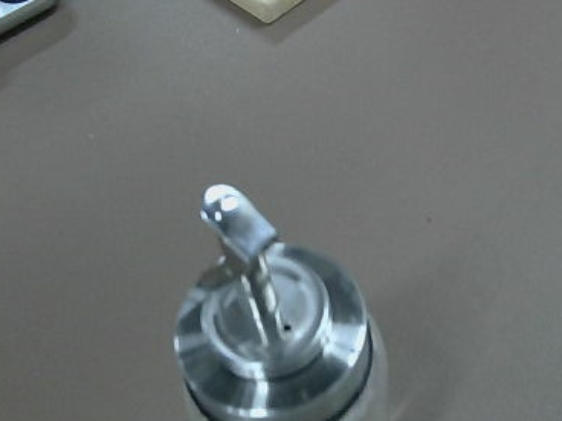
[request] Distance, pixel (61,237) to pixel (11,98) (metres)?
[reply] about 0.132 m
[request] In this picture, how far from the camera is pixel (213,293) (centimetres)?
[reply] about 18.0 cm
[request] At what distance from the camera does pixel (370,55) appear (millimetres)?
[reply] about 476 mm
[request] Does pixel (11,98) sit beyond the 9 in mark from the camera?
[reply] yes
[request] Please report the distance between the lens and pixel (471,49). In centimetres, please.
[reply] about 46.6 cm
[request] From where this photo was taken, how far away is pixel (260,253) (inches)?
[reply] about 6.0 in
